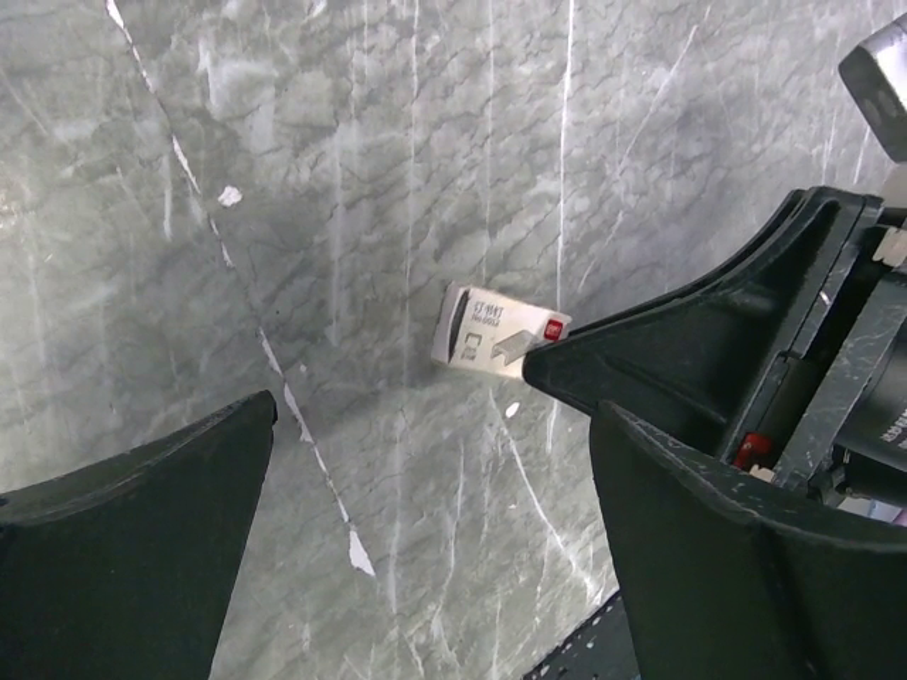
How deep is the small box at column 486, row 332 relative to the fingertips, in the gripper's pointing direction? Estimated 6.0 cm.
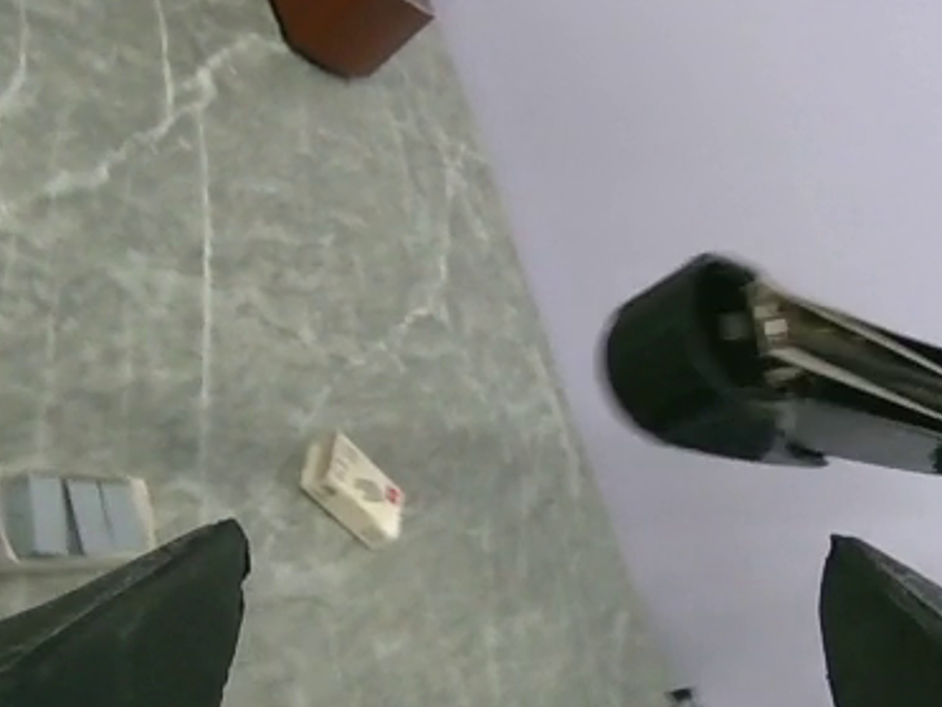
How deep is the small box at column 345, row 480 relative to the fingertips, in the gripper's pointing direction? Estimated 19.9 cm.
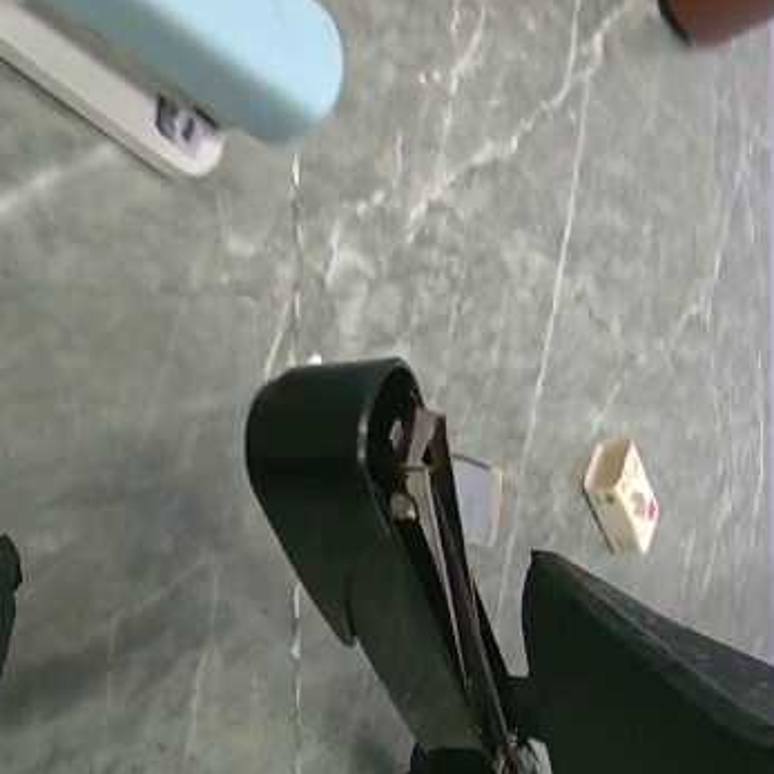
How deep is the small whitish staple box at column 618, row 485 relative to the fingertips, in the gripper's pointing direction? Estimated 17.1 cm.
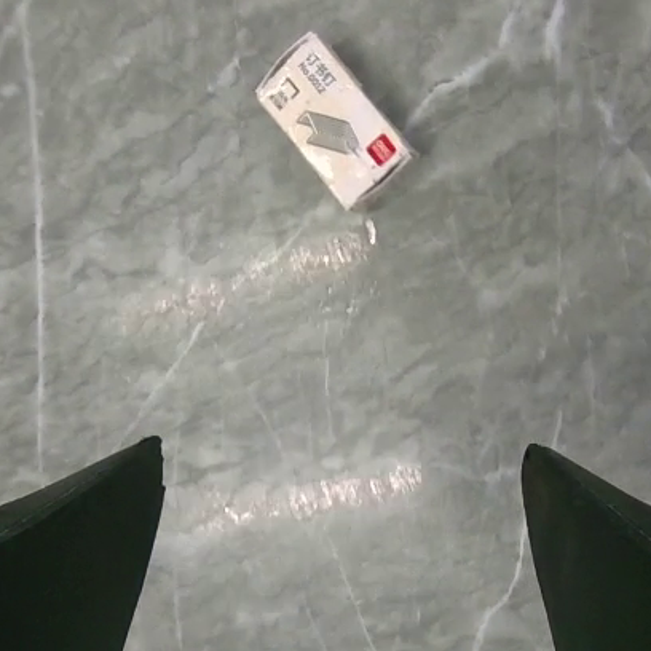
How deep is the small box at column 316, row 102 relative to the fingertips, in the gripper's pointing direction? Estimated 13.6 cm.
